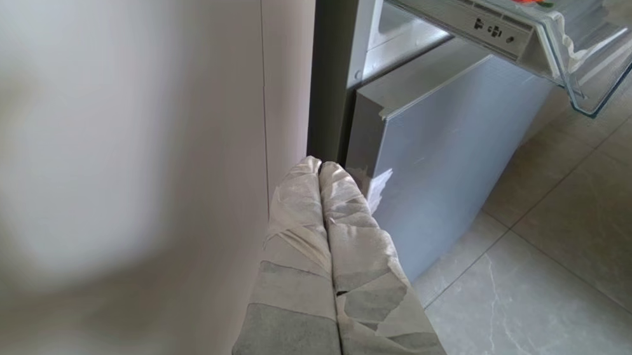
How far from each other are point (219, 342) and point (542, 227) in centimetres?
117.4

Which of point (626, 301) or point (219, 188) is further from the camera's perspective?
point (626, 301)

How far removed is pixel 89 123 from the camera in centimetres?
28.6

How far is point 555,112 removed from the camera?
5.302 ft

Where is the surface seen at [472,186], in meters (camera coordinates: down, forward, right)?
(0.021, 0.974, 0.355)

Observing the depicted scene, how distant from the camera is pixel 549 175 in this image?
155.5 cm

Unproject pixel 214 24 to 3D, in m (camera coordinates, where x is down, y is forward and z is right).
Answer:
(-0.120, 0.323, -0.079)

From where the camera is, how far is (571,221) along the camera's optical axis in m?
1.43

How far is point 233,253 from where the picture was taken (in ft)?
1.77

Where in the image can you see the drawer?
[568,47]

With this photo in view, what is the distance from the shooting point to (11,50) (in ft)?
0.74

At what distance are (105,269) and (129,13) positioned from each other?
0.24m

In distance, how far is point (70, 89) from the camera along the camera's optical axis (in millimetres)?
264

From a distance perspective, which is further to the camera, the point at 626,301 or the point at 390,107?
the point at 626,301

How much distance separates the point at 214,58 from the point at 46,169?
15.5 centimetres

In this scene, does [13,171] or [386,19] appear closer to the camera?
[13,171]

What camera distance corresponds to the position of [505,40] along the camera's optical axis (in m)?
0.41

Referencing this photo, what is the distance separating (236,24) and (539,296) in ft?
4.11
